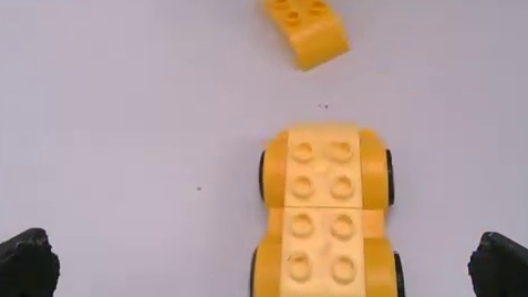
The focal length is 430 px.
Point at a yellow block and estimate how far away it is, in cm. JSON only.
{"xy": [314, 33], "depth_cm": 25.4}
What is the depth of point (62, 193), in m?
0.245
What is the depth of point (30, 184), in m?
0.252
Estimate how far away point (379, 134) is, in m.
0.231
